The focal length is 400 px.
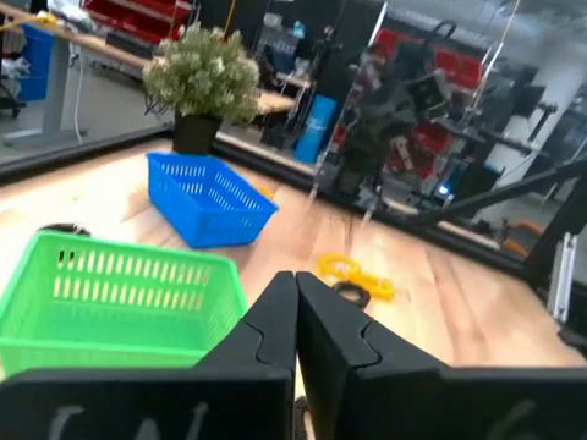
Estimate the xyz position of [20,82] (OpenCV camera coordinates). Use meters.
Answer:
(-2.145, -1.083, 2.917)

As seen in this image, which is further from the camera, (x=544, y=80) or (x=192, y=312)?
(x=544, y=80)

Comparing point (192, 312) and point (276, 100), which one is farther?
point (276, 100)

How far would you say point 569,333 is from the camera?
59.8cm

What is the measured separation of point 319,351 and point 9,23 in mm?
3129

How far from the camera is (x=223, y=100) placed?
630 mm

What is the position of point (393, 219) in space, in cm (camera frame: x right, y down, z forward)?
(18.2, -0.1, 75.0)

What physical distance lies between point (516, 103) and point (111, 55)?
150.29 inches

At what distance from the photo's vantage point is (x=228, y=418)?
0.111 ft

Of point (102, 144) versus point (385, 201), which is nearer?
point (102, 144)

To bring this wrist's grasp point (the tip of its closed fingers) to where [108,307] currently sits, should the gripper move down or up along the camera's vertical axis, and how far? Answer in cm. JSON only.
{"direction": "down", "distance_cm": 5.1}

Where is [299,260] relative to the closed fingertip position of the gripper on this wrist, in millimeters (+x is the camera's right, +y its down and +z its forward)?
(5, 31, 390)

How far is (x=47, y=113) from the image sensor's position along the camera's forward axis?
2.67m

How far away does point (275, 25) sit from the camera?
4789mm

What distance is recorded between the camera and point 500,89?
165.27 inches

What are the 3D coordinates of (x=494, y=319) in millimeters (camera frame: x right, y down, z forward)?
(270, 135, 556)

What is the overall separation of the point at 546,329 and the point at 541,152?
4282 millimetres

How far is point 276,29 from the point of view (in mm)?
4800

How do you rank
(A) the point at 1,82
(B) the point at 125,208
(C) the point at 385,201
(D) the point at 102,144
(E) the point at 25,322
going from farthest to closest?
(A) the point at 1,82, (C) the point at 385,201, (D) the point at 102,144, (B) the point at 125,208, (E) the point at 25,322

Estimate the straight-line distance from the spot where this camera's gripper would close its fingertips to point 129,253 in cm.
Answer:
23.3

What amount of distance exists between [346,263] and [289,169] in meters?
0.33

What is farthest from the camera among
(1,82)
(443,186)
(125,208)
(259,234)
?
(443,186)

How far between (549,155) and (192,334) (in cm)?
496.5

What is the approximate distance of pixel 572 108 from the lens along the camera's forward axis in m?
4.26

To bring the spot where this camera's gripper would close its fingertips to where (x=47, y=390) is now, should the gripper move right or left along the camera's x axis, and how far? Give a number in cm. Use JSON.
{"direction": "left", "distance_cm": 2.2}

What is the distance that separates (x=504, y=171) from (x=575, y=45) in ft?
4.68

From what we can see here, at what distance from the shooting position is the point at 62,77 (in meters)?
2.56
